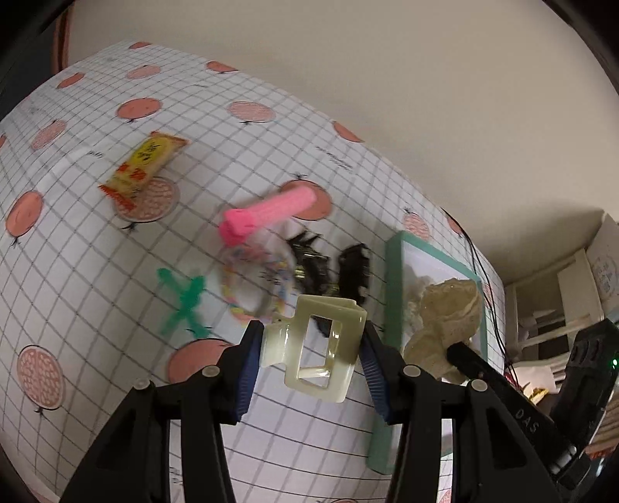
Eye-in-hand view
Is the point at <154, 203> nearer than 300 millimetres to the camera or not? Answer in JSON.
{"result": true}
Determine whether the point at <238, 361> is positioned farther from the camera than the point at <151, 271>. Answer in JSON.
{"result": false}
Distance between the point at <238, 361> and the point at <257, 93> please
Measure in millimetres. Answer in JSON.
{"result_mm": 420}
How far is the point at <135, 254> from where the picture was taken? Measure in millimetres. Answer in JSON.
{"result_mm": 172}
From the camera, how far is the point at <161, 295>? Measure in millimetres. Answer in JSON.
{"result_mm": 172}
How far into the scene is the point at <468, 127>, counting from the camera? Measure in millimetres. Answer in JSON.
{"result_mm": 324}
